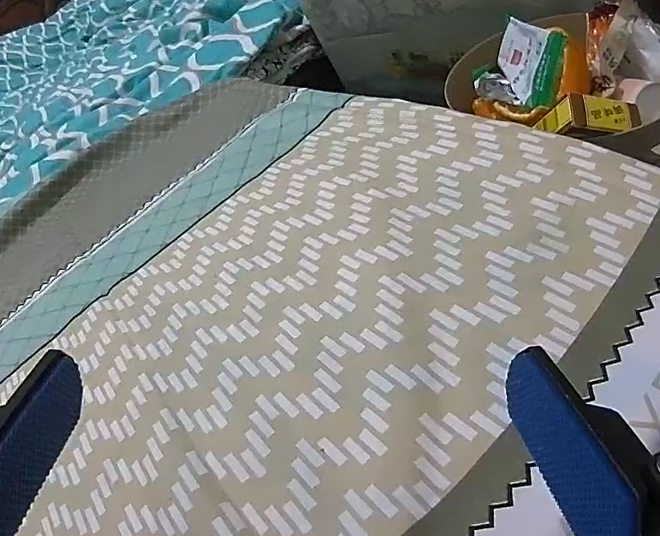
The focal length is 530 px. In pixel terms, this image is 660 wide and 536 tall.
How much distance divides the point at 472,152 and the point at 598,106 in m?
0.091

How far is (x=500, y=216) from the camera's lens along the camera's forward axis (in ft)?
0.876

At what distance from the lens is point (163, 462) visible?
22.9cm

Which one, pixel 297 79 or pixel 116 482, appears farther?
pixel 297 79

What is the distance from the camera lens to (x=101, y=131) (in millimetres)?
640

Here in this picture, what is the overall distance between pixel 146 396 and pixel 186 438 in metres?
0.043

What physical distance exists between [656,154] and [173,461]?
1.142 feet

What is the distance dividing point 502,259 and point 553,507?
0.409 feet

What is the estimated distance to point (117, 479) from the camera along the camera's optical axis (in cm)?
23.2

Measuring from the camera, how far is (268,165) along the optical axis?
1.337 ft

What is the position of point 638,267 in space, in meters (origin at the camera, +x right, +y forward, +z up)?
(0.138, 0.208, -0.003)

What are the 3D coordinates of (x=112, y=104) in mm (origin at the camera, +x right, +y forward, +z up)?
(-333, 735, 248)

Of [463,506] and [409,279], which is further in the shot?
[409,279]

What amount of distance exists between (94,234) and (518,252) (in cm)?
36.7

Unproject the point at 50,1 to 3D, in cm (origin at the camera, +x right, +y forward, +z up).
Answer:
(-133.5, 203.8, 125.8)

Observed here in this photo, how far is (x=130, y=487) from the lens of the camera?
22.6 cm

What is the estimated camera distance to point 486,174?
0.290 metres

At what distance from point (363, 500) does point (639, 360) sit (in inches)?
4.68

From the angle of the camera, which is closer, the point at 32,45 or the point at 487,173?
the point at 487,173

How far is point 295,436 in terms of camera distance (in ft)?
0.719

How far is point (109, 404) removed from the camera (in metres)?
0.271

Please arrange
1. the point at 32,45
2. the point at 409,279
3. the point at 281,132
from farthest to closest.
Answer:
the point at 32,45
the point at 281,132
the point at 409,279

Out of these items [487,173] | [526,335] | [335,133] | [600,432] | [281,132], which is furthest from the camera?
[281,132]
